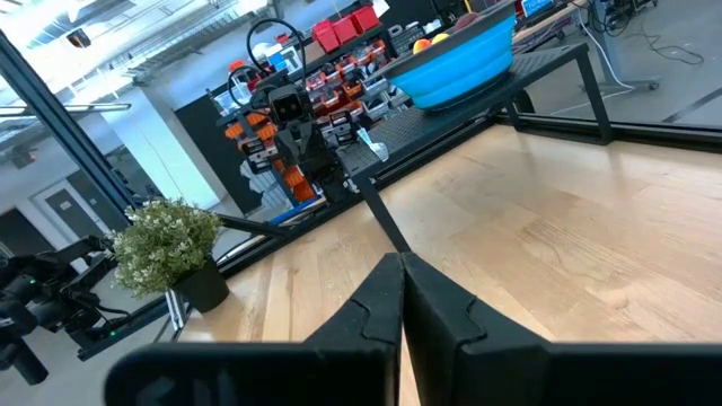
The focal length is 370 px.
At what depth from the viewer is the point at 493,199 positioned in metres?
0.50

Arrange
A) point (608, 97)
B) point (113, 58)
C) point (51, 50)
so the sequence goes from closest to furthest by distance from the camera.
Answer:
point (608, 97) → point (51, 50) → point (113, 58)

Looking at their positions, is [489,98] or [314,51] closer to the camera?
[489,98]

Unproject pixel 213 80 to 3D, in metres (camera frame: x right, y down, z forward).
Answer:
(-1.904, -1.596, 4.643)

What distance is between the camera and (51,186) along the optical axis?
13.953 ft

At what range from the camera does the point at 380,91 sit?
2329 mm

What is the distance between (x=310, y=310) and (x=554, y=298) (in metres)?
0.30

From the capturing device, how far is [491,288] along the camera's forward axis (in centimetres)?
35.4

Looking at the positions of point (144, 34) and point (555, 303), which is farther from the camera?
point (144, 34)

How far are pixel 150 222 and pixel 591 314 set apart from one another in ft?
1.97

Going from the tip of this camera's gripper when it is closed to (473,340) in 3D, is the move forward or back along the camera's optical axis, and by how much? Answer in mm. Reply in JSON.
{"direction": "back", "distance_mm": 52}

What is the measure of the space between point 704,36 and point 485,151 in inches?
135.31

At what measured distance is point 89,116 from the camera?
4.49m

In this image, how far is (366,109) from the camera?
2.35m

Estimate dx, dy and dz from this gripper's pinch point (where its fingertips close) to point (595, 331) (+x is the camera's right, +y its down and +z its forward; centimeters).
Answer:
(15.9, 7.3, 15.3)

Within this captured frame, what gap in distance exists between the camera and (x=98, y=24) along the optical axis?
395.5 centimetres

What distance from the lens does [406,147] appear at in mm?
427

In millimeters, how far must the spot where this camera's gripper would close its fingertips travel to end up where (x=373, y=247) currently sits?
450

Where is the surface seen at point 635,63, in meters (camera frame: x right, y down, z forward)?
(2.292, -1.186, 3.019)

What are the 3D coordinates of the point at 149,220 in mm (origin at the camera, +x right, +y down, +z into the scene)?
(-341, 25, 580)

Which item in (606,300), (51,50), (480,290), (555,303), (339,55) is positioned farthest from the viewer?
(51,50)

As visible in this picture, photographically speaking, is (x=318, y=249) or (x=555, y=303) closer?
(x=555, y=303)

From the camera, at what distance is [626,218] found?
1.124 ft

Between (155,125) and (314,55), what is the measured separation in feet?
10.85

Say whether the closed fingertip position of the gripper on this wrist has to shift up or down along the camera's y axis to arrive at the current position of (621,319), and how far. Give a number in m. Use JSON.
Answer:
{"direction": "down", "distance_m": 0.064}

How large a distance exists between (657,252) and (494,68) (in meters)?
0.27

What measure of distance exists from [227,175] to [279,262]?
4166 millimetres
